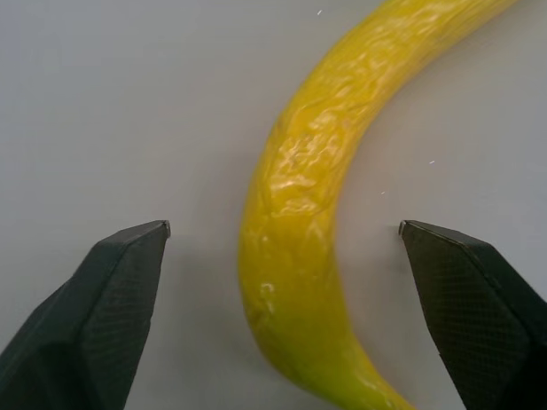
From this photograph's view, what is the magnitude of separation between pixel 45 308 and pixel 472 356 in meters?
0.081

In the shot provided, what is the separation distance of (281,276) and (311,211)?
1.7 cm

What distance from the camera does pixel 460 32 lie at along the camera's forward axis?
3.94 inches

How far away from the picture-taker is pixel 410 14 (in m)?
0.094

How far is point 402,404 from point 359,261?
39 millimetres

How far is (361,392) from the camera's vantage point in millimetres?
80

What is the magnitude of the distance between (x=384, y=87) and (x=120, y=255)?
7.7 centimetres

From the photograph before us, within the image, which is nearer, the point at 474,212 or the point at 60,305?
the point at 60,305

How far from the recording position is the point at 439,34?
9.6 centimetres

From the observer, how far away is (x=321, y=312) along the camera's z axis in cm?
7.6

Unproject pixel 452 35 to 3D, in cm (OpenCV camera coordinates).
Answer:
(5.1, -4.8, 9.9)

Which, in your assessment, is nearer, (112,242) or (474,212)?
(112,242)

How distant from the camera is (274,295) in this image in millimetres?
75

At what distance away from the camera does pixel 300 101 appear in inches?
3.56

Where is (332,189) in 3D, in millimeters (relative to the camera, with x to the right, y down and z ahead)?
(14, -4, 86)

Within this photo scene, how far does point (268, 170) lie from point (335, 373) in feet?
0.161

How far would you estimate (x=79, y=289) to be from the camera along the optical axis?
0.200 ft

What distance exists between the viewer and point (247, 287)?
0.077m

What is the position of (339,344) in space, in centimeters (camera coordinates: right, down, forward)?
(1.5, 3.1, 7.8)

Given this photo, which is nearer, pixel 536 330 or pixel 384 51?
pixel 536 330
